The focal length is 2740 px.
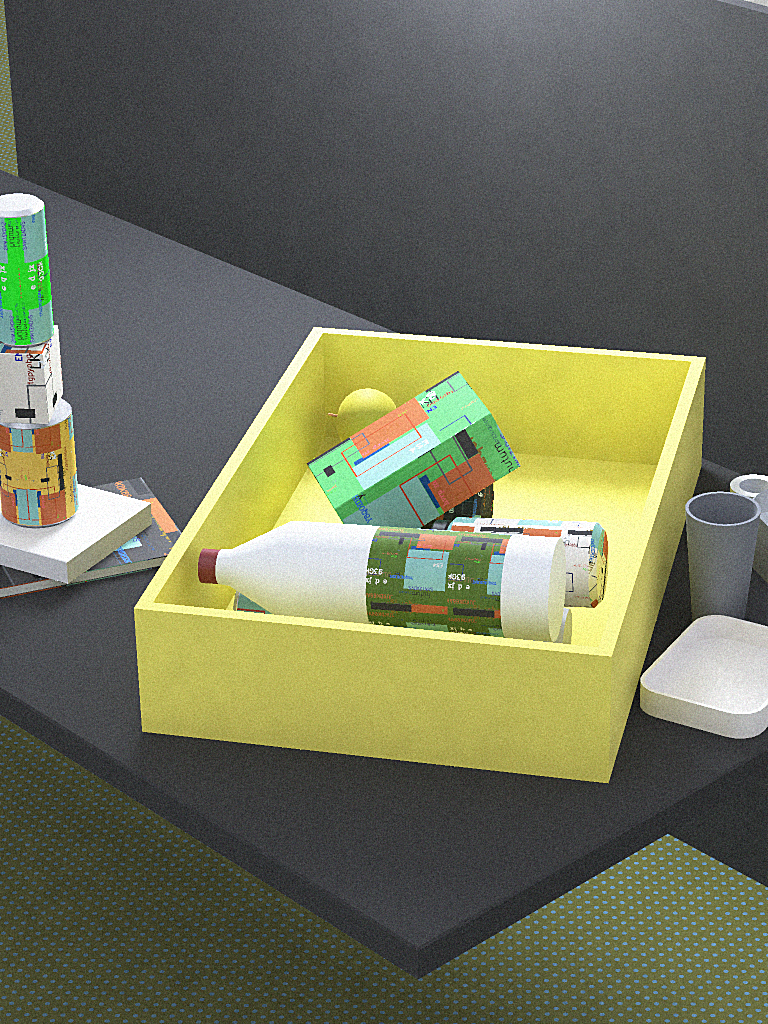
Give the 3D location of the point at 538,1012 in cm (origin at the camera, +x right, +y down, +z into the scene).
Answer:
(17.3, 56.1, 306.7)

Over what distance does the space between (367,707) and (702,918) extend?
3.541 ft

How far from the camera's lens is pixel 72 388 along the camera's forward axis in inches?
116.43

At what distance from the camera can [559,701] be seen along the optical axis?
2219mm

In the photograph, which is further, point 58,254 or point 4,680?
point 58,254

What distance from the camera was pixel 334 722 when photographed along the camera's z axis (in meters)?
2.28

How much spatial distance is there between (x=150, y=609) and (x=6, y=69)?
406.2 centimetres

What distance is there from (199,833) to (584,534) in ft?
1.43

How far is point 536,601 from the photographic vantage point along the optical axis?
2.26 meters

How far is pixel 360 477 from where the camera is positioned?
247.6 cm

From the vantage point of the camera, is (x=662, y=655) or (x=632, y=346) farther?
(x=632, y=346)

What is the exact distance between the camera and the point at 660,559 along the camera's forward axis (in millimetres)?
2473

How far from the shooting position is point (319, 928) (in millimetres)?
3215

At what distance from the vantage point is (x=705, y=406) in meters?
3.09

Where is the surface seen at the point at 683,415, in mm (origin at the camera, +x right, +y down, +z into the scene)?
(283, -91, 2589)

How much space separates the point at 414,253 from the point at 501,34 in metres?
0.35
